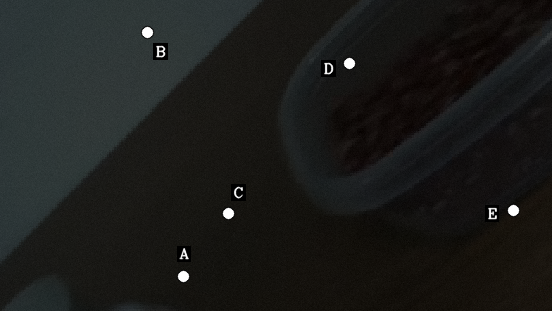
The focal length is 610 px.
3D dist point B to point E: 45.8 centimetres
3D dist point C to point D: 17.4 centimetres
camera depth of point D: 30.4 centimetres
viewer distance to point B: 63.1 centimetres
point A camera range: 43.7 centimetres
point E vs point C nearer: point E
